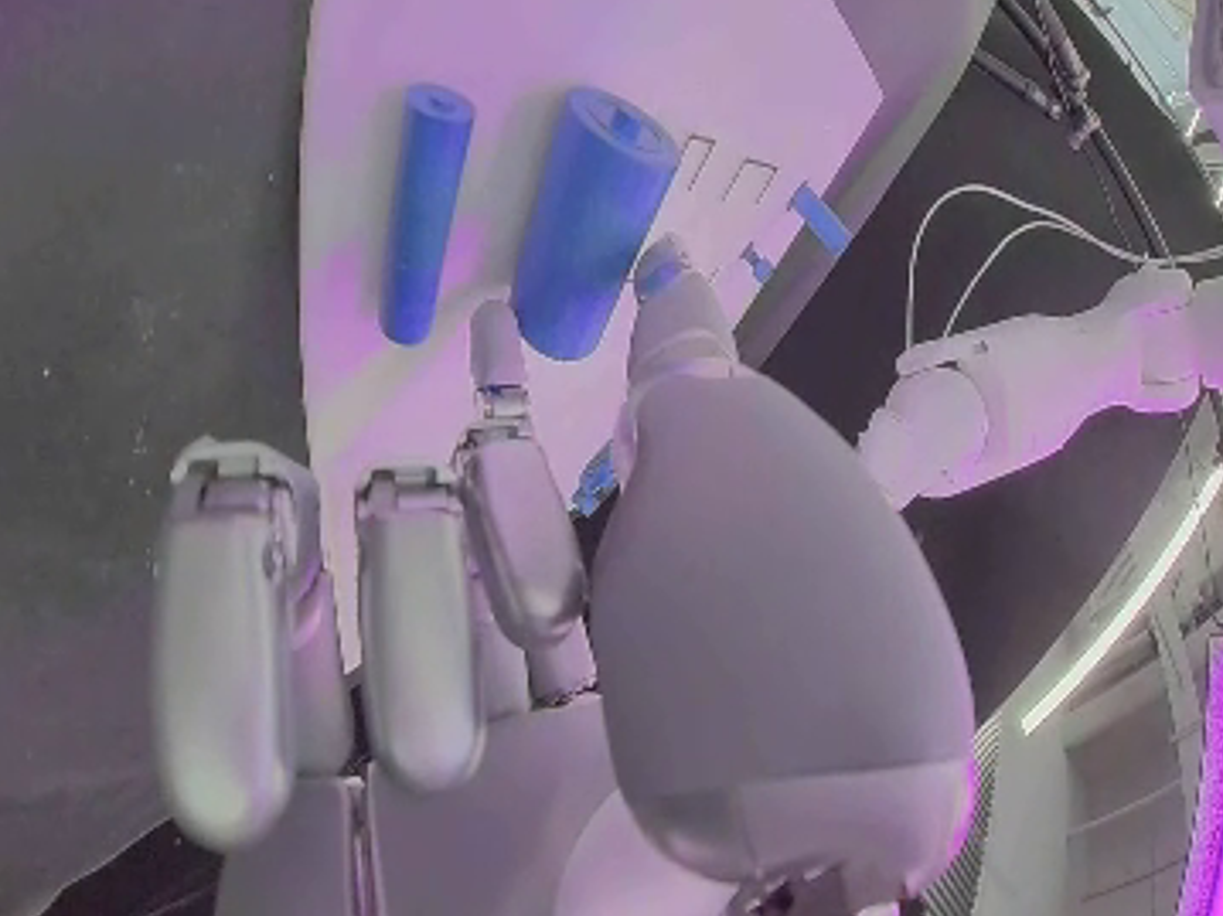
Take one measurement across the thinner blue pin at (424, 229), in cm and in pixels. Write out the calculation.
Physical size ~ 5.0 cm
Endpoints: (410, 346), (441, 89)
Size in pixels = sqrt((441 - 410)**2 + (346 - 89)**2) = 259 px
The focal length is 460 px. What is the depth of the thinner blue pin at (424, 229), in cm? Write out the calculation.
Depth = focal length * physical size / size in pixels = 460 * 5.0 / 259 = 8.9 cm
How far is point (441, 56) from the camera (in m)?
0.080
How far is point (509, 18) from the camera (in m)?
0.084
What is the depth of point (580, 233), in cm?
11.6
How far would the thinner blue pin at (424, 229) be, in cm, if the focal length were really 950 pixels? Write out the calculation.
Depth = focal length * physical size / size in pixels = 950 * 5.0 / 259 = 18.3 cm
